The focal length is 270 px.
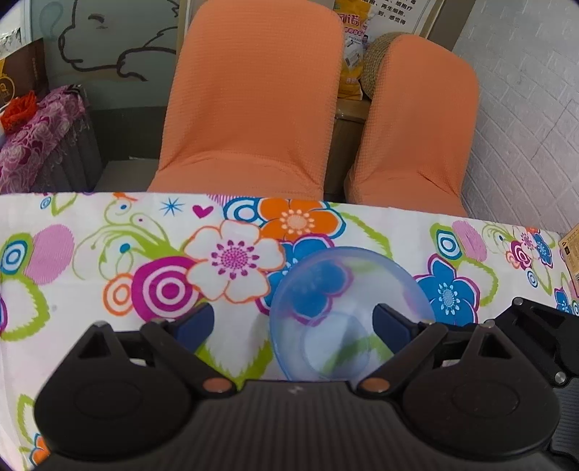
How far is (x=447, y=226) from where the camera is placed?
0.272 meters

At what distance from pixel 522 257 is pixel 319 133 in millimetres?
467

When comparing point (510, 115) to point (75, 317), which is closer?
point (75, 317)

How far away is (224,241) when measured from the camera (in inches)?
7.79

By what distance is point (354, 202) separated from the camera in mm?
672

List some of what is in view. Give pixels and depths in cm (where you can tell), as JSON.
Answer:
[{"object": "clear blue plastic bowl", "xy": [347, 311]}, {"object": "flowered tablecloth", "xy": [108, 253], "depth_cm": 16.6}, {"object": "brick-pattern wall", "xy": [524, 108]}]

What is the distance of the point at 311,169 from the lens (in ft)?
1.997

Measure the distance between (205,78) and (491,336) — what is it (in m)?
0.618

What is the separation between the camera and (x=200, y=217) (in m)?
0.205

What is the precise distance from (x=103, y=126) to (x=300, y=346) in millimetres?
1396

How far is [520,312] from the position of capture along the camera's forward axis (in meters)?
0.123

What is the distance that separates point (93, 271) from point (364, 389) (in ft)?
0.637

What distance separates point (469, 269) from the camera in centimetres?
24.2

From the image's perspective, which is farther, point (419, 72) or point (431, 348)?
point (419, 72)

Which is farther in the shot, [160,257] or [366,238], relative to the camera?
[366,238]

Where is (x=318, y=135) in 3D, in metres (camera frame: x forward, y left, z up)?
(0.565, -0.043, 0.233)

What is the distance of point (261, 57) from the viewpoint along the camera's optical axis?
0.465 metres

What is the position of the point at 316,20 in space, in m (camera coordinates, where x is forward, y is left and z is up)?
(0.422, -0.037, 0.458)
